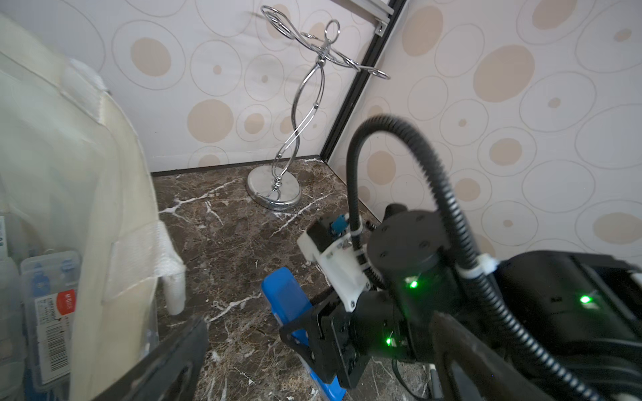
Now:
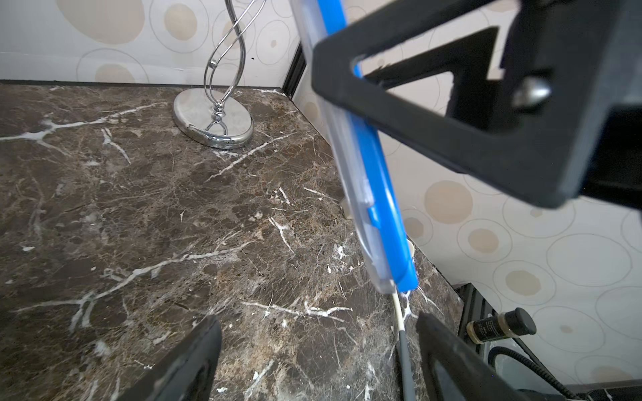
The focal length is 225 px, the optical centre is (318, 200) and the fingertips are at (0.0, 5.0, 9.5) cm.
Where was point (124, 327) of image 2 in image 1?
[227, 343]
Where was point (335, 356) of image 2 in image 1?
[374, 385]
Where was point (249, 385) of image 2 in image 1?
[309, 398]
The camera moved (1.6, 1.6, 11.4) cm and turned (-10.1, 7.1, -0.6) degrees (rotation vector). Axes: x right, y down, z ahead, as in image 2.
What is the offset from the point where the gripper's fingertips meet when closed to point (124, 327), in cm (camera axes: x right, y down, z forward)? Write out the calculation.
Same point in image 1: (227, 343)
Lens distortion: small
Without the rotation = (227, 343) rotated by (10.1, -7.1, 0.6) degrees = (202, 298)
Shift in x = 202 − 124 = 78 px
Pixels from centre = 202 − 318 = -116 px
Depth = (focal length × move right − pixels from centre × move ahead) / shift = (225 × 1.6 − (-116) × 11.4) / 78 = (360 − (-1322.4)) / 78 = 1682.4 / 78 = 21.6 cm
Right of the camera ≈ -18.7 cm
Down from the camera ≈ 11.6 cm
Offset = (right, down, depth) − fingertips = (-18.7, 11.6, 21.6) − (0.0, 5.0, 9.5) = (-18.7, 6.6, 12.1) cm
Between the fingers? no
